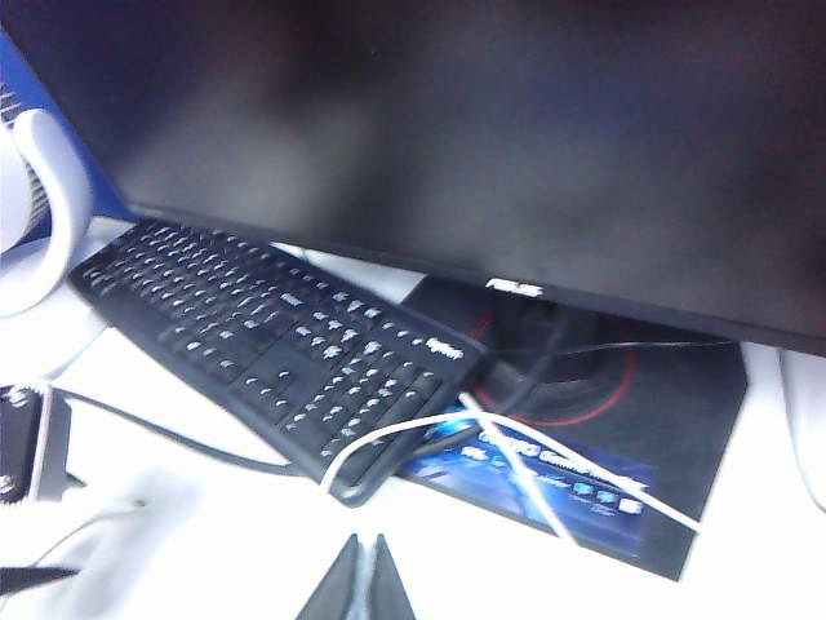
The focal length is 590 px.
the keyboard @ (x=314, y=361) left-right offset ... 3.1 in to the left
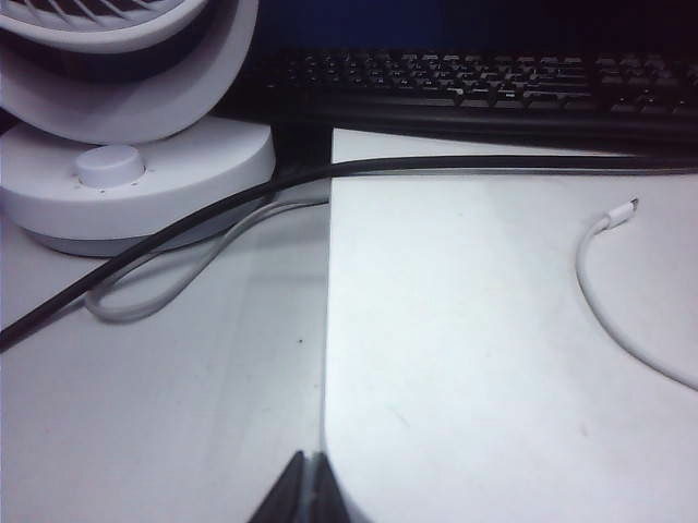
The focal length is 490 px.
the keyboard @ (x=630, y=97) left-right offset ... 7.6 in to the right
